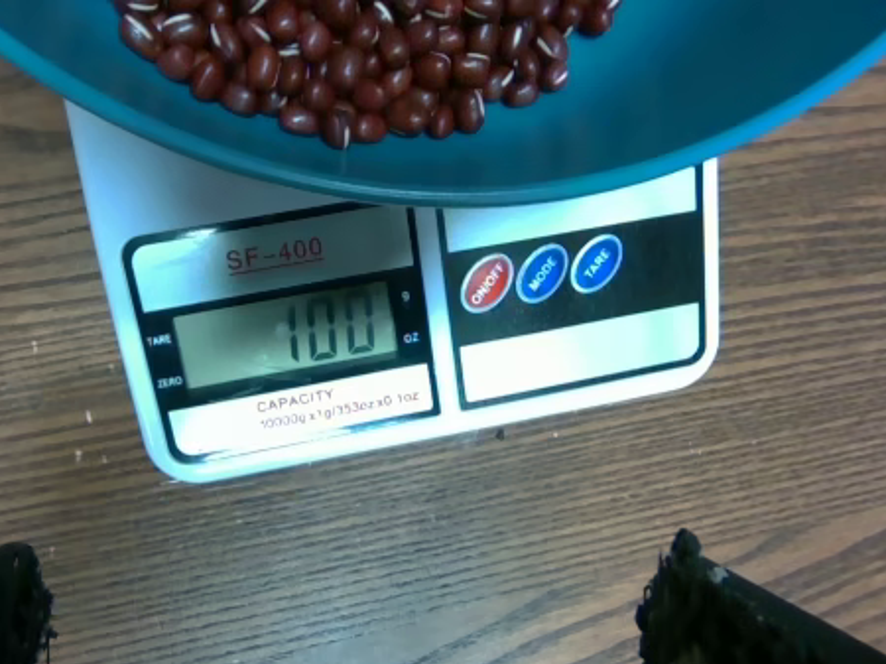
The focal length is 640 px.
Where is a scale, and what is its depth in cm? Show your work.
Pixel: (343, 328)
Endpoints: (106, 291), (714, 345)
Size in pixels = √((714 - 106)² + (345 - 291)²) = 610 px
Physical size ≈ 15.5 cm
Depth = focal length × physical size / size in pixels = 640 × 15.5 / 610 = 16.3 cm
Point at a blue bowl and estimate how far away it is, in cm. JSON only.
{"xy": [705, 69], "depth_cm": 10.0}
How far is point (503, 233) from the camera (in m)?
0.156
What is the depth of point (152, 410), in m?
0.156
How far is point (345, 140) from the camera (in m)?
0.118
